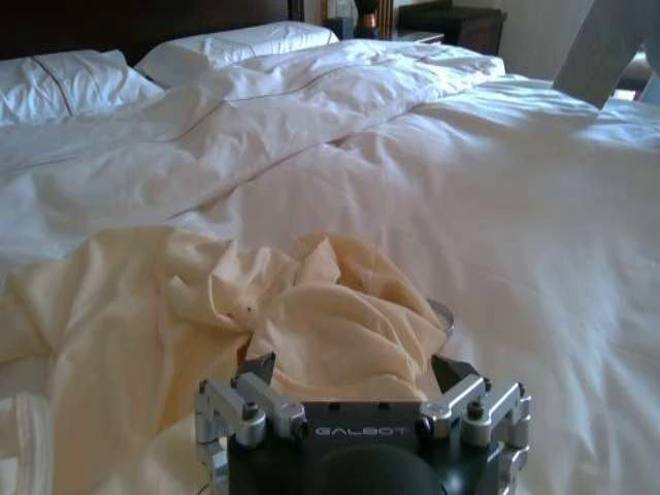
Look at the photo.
Input: distance camera pixel column 525, row 276
Reply in plain English.
Output: That's 413mm.
Input: Which is more close to camera, pixel column 464, row 254 or pixel column 573, row 66? Reply in plain English.
Output: Pixel column 464, row 254 is closer.
Input: Estimate how far from the lens pixel column 393, row 21 is. Reply in plain English.
Output: Approximately 2400mm.
